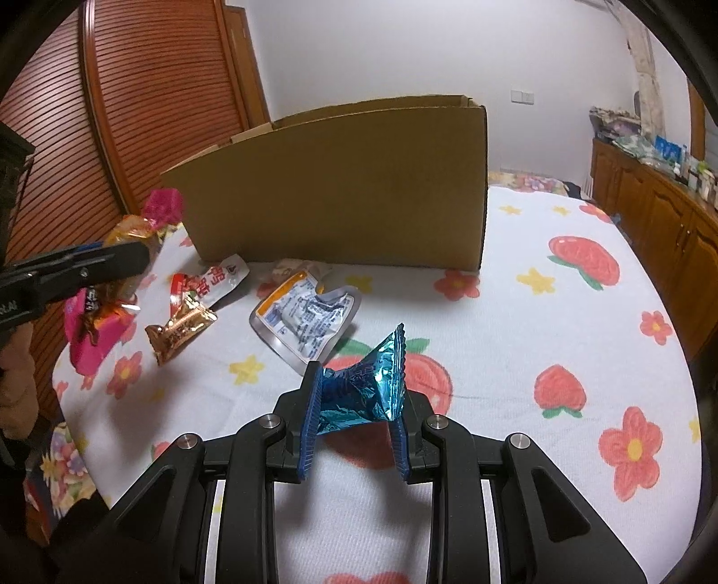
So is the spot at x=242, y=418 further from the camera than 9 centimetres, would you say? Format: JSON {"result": true}
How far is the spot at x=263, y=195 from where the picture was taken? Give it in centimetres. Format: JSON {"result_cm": 20.6}
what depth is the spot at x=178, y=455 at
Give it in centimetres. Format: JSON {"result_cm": 5.7}
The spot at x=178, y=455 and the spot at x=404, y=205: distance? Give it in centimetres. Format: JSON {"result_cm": 18.2}
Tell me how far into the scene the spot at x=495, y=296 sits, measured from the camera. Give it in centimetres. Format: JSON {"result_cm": 17.6}
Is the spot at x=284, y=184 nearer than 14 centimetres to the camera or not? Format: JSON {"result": false}
